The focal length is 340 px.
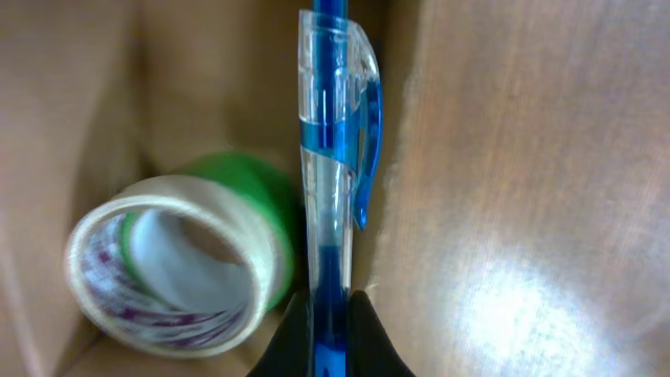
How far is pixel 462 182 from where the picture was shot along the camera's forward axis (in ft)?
0.693

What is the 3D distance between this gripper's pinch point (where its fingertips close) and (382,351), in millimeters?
35

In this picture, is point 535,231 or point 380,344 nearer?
point 380,344

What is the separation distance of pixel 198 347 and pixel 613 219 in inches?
10.33

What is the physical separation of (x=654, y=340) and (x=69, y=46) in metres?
0.439

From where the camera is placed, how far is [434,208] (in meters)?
0.219

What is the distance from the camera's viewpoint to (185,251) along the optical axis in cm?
21.5

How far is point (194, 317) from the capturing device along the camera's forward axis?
0.187 meters

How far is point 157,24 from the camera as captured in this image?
0.588ft

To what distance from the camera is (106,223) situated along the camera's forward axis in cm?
15.1

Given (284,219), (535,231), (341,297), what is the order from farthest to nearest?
(535,231), (284,219), (341,297)

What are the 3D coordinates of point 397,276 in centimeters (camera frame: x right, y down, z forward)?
(4.3, 6.2, 24.0)

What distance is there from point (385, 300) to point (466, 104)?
145mm

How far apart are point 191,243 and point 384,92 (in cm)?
15.7

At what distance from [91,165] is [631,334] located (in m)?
0.398

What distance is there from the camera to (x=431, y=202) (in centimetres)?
21.7

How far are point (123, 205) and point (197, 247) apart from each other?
98 millimetres

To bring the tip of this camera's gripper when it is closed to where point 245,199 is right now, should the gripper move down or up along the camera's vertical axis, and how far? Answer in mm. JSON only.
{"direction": "up", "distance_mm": 29}

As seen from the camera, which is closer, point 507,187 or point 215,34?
point 215,34

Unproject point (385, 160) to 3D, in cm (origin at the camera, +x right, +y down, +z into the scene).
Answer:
(3.0, -1.7, 20.7)

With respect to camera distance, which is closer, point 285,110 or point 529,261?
point 285,110

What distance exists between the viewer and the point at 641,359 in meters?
0.266

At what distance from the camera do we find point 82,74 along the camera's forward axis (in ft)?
0.615

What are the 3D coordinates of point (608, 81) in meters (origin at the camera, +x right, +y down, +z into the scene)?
(0.151, -0.060, 0.186)

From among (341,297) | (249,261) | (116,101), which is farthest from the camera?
(116,101)

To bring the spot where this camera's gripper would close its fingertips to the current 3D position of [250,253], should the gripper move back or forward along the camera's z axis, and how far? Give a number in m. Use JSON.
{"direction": "forward", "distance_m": 0.049}

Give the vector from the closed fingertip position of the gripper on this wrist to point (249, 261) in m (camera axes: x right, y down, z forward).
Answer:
(-0.036, -0.003, 0.049)
